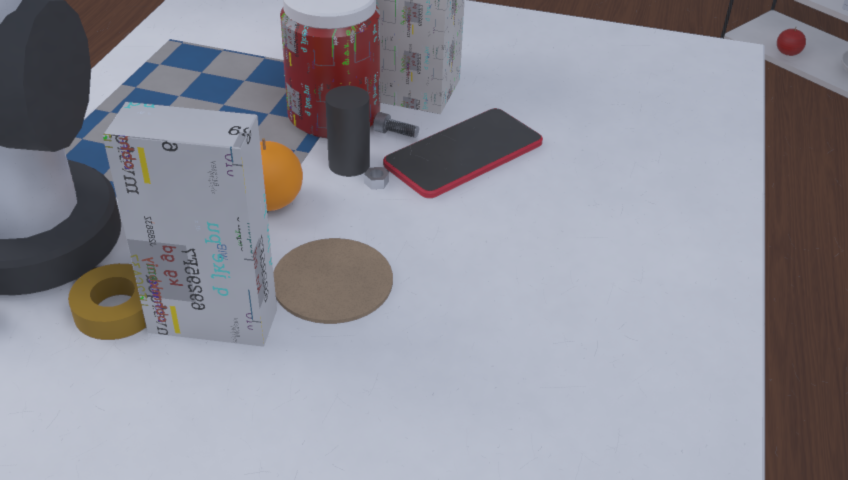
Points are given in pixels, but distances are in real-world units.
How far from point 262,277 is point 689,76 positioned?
55.2cm

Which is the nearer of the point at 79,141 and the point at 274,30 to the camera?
the point at 79,141

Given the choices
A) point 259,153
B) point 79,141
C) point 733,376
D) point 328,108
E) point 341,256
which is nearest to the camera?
point 259,153

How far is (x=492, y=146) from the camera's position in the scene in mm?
876

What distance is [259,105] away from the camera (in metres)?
0.93

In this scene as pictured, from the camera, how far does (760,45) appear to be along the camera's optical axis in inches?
41.48

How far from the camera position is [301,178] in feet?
2.61

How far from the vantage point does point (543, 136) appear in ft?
2.97

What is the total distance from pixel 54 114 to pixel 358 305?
10.06 inches

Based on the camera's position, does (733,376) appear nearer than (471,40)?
Yes

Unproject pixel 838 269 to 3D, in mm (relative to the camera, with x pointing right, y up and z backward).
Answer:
(758, -54, -1738)

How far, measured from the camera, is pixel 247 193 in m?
0.60

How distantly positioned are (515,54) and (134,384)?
1.834 ft

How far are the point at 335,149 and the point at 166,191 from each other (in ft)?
0.81

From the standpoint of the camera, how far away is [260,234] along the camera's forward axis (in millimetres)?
644

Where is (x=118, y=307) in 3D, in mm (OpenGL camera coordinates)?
(-221, -49, -689)

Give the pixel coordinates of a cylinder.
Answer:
(348,130)

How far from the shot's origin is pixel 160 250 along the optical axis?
0.64m
